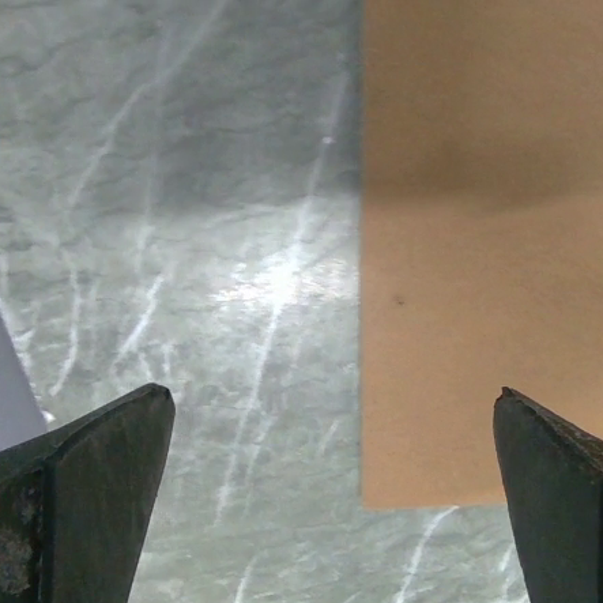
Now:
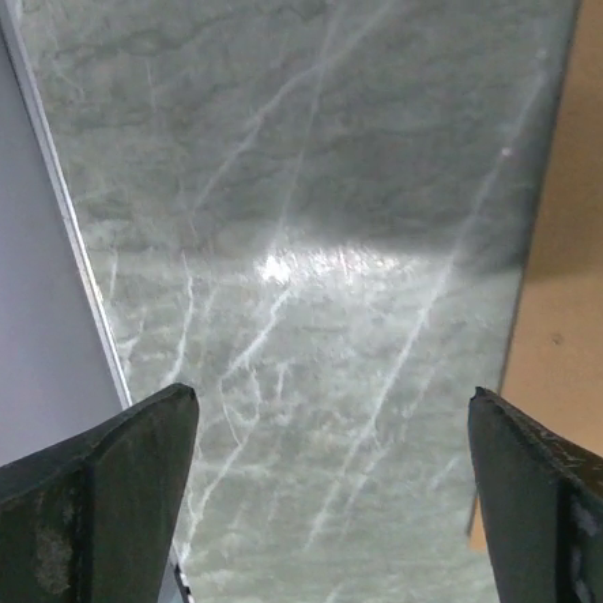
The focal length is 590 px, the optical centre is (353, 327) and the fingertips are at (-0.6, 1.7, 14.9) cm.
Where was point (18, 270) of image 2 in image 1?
out of view
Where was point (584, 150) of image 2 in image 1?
[390, 134]
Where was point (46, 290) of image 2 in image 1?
out of view
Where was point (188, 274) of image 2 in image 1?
[71, 267]
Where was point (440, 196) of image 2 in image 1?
[278, 182]
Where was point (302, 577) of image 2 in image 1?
[217, 554]
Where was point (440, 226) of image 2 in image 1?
[283, 208]
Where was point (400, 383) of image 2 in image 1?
[273, 354]
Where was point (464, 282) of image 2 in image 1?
[313, 256]
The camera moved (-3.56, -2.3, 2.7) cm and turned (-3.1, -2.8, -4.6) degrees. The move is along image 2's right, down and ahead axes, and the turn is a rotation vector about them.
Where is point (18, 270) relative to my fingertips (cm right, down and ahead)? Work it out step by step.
In image 1: out of view, so can't triangulate
Estimated depth ≈ 17.3 cm
Right of the camera = (x − centre x) × depth / focal length = (18 − 353) × 17.3 / 590 = -9.8 cm
Down from the camera = (y − centre y) × depth / focal length = (270 − 327) × 17.3 / 590 = -1.7 cm
From the fingertips = (right, down, depth) − fingertips = (-9.8, -1.7, 17.3) − (-0.6, 1.7, 14.9) = (-9.2, -3.4, 2.4) cm
Would the fingertips close on that exact spot? no
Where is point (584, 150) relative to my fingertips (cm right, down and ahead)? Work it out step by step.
In image 1: (390, 134)
Lens distortion: small
Without the rotation = (390, 134) rotated by (3.1, 2.8, 4.6) degrees = (437, 102)
Shift in x = 437 − 584 = -147 px
Pixels from centre = 437 − 353 = 84 px
Depth = (focal length × move right − pixels from centre × move ahead) / shift = (590 × (-3.56) − 84 × 2.7) / (-147) = (-2100.4 − 226.8) / (-147) = -2327.2 / (-147) = 15.8 cm
Right of the camera = (x − centre x) × depth / focal length = (584 − 353) × 15.8 / 590 = 6.2 cm
Down from the camera = (y − centre y) × depth / focal length = (150 − 327) × 15.8 / 590 = -4.7 cm
From the fingertips = (right, down, depth) − fingertips = (6.2, -4.7, 15.8) − (-0.6, 1.7, 14.9) = (6.8, -6.4, 0.9) cm
Would the fingertips close on that exact spot? no
